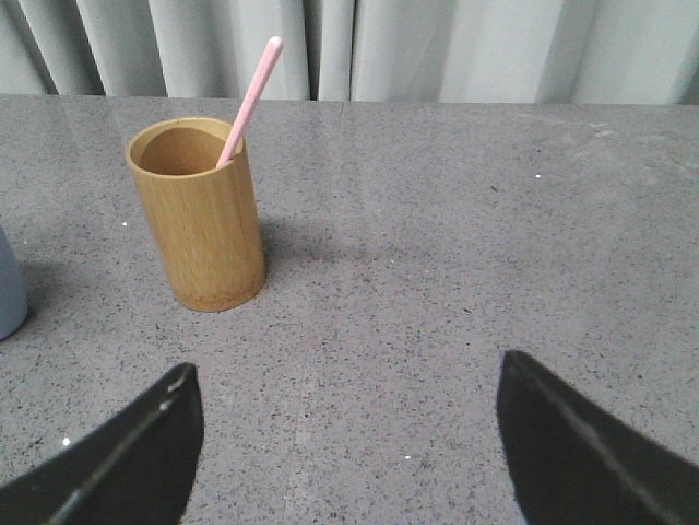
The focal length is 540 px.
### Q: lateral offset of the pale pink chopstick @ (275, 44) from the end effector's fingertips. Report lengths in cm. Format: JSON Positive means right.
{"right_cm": -4.2}

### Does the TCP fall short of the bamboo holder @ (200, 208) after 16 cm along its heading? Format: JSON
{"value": true}

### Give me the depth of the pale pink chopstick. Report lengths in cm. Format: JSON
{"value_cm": 28.7}

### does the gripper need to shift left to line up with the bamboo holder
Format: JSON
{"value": true}

